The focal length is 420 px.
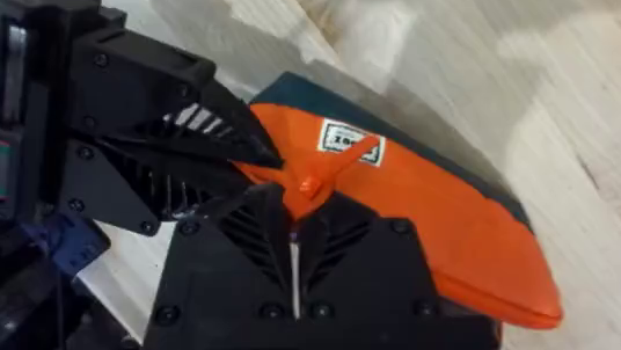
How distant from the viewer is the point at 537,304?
234mm

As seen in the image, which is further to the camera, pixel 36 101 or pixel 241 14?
pixel 241 14

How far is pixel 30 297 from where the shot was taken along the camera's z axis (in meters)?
1.717

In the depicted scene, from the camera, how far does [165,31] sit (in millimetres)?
322

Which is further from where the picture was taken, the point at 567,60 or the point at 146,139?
the point at 567,60

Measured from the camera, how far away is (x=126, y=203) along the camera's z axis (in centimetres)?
20.1

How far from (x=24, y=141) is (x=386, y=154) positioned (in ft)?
0.559

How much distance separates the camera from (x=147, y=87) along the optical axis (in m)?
0.175

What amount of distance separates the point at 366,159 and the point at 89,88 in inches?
5.36

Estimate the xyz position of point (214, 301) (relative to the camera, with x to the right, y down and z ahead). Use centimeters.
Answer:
(-2.7, 3.6, 12.1)

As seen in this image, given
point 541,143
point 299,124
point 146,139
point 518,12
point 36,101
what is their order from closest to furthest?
point 36,101, point 146,139, point 299,124, point 518,12, point 541,143

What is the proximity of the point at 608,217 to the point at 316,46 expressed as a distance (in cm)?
23.6

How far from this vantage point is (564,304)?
1.099 ft

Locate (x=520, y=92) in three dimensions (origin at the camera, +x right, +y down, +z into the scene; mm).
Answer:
(140, -55, 287)

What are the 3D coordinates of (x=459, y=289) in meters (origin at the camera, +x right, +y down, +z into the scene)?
(0.077, 0.059, 0.224)

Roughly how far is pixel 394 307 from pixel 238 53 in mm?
248

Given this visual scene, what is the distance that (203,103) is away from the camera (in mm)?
183

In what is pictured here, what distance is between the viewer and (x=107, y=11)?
0.671 feet

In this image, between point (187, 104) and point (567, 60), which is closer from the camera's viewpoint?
point (187, 104)

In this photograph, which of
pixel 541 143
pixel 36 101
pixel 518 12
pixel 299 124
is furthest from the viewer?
pixel 541 143

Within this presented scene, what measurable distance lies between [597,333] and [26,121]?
1.326 feet

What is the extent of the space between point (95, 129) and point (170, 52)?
48 millimetres

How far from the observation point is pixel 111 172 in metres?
0.194
